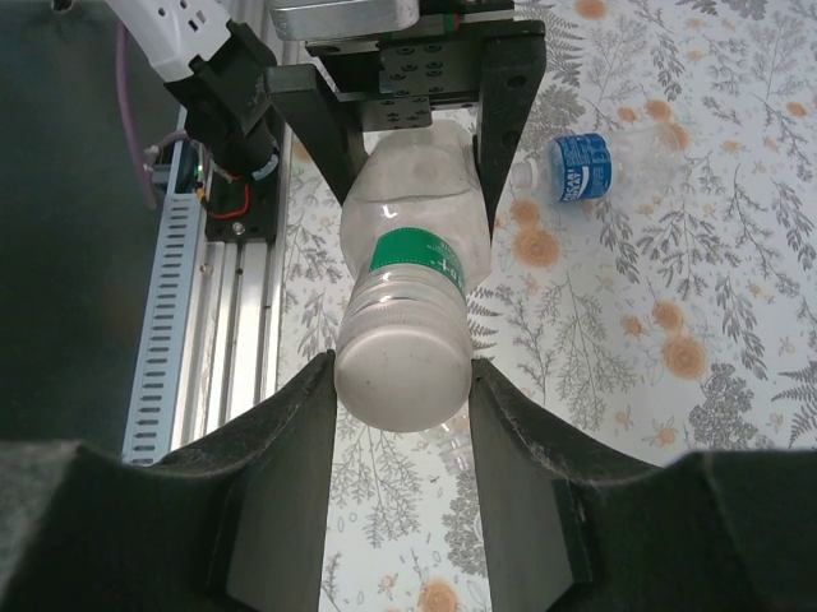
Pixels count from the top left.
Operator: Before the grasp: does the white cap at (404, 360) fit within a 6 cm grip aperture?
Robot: yes
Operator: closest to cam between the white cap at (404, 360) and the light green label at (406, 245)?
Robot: the white cap
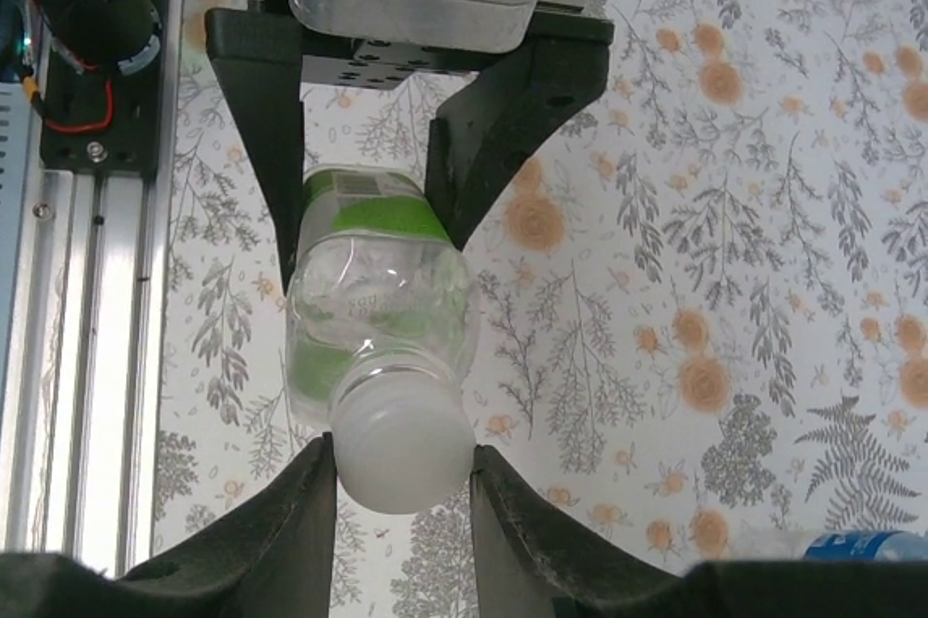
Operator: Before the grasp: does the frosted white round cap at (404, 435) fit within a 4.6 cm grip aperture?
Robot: yes
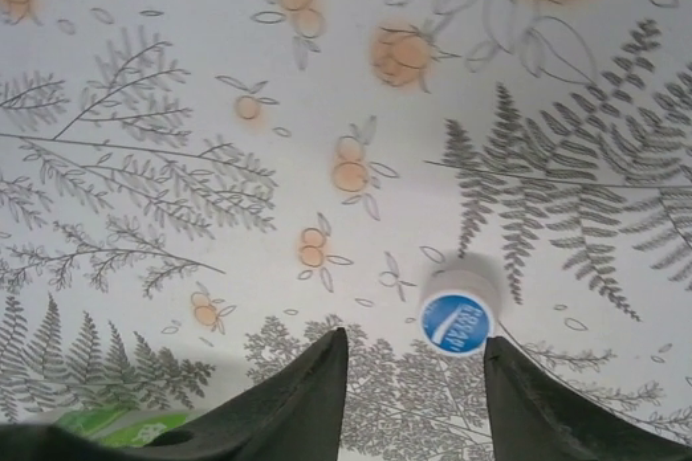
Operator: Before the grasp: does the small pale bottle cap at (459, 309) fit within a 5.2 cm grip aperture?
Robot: yes
